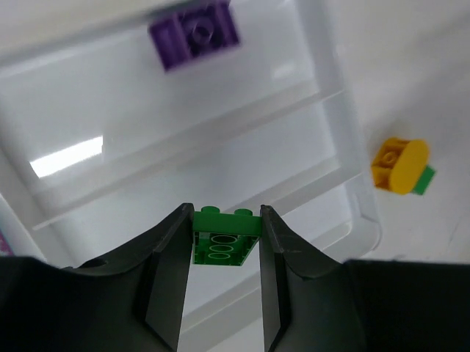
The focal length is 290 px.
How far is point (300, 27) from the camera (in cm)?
25.7
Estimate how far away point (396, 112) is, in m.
0.32
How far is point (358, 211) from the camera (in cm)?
30.8
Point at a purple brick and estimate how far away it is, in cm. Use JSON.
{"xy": [196, 32], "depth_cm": 19.3}
